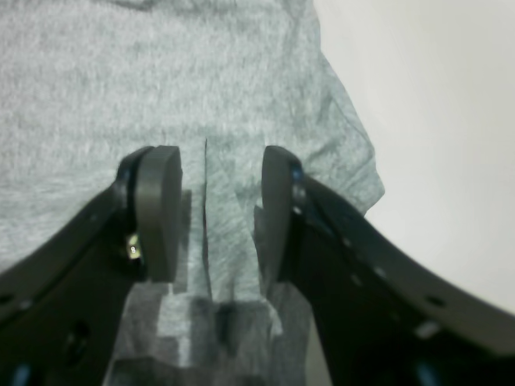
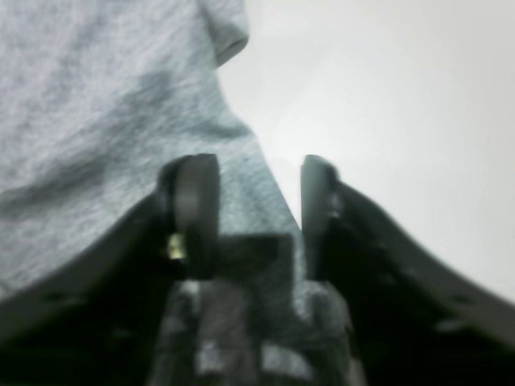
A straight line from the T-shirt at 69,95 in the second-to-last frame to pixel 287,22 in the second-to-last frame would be 6 inches long.
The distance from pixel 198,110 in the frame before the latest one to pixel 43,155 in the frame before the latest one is 4 inches.
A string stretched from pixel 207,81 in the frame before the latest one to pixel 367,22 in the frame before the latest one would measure 5 inches.
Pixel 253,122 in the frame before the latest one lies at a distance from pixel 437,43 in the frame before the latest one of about 5 inches.
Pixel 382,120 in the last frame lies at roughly 5 inches from the camera.
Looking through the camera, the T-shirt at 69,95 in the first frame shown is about 8 inches away.
